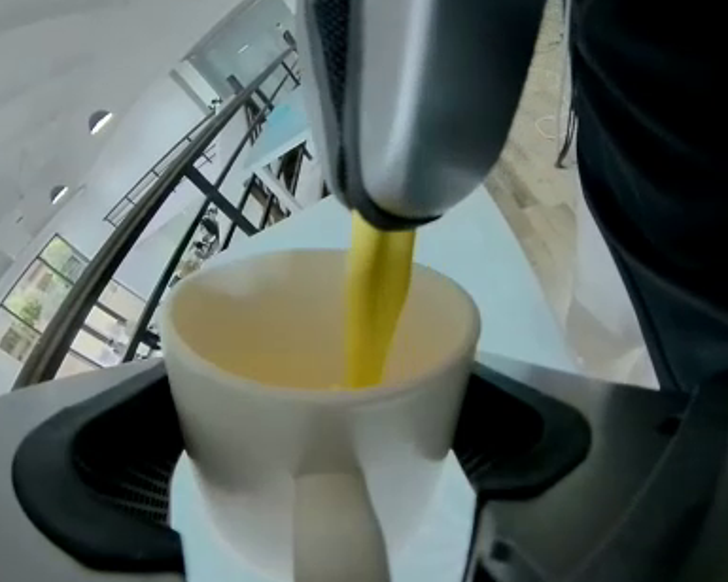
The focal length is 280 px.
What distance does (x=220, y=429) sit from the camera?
0.078 metres

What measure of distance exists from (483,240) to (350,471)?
14.43 inches

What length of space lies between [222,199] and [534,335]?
132.3cm

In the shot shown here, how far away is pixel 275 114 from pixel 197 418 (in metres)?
1.943

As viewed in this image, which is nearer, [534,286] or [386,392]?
[386,392]

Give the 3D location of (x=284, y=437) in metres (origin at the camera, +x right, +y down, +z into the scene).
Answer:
(-0.020, 0.040, 0.074)

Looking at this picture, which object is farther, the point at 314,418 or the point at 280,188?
the point at 280,188

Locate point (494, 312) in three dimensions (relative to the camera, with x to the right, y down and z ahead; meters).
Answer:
(0.153, 0.029, 0.333)

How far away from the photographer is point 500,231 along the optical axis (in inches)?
14.90

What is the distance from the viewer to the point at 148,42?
2754 millimetres

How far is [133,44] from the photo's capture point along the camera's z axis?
2.638m

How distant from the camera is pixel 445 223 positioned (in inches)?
17.14

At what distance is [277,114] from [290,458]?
1.917 metres

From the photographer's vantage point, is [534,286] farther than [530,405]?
Yes

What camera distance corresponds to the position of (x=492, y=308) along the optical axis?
1.102 feet

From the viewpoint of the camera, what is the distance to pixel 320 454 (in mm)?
78

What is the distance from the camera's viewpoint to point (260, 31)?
12.200ft
